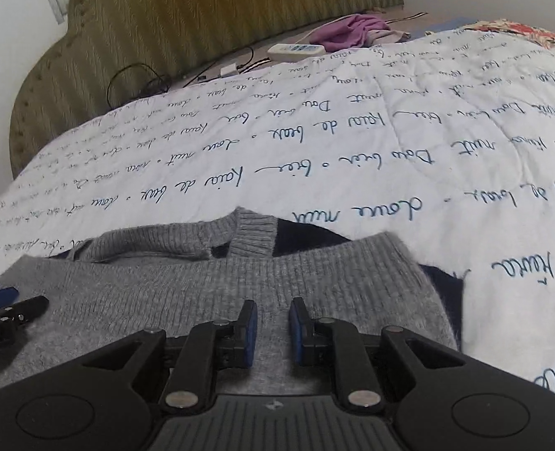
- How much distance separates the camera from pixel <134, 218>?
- Approximately 268 mm.
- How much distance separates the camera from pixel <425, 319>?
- Approximately 106 mm.
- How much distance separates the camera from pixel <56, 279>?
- Approximately 190 mm.
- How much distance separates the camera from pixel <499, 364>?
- Approximately 102 mm.
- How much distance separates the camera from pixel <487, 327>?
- Approximately 116 mm.
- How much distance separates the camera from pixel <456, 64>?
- Approximately 356 mm.
